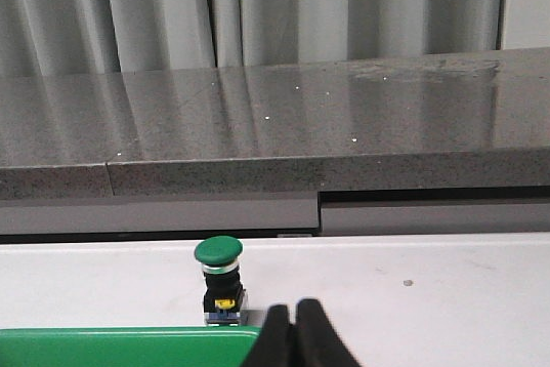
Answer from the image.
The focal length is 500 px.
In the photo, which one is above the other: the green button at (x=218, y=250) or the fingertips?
The green button at (x=218, y=250).

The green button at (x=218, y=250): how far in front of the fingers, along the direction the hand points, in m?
0.260

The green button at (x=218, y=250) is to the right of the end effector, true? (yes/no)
No.

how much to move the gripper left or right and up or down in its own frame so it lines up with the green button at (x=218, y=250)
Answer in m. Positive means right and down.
-0.061, 0.104

